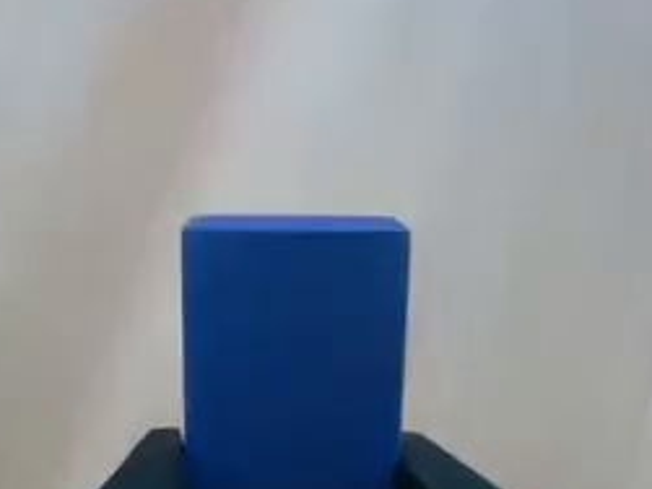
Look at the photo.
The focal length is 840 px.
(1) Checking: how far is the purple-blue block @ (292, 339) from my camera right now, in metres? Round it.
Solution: 0.09 metres
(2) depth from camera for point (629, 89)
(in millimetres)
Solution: 312 millimetres
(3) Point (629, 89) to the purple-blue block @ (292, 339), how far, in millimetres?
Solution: 253 millimetres
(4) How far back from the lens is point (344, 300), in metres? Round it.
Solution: 0.09 metres
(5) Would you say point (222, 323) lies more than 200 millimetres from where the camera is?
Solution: no
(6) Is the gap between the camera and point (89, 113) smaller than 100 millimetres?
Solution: no
